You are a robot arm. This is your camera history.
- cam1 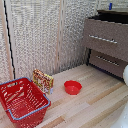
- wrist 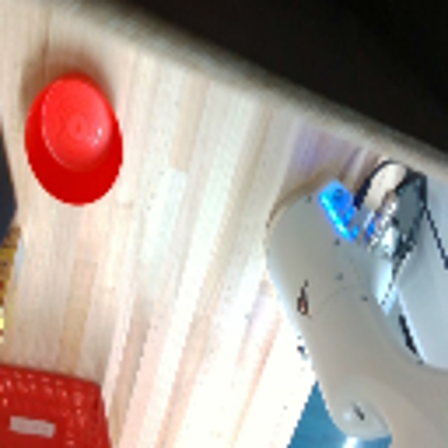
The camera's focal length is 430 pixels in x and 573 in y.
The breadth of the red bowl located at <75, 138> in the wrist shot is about 12 cm.
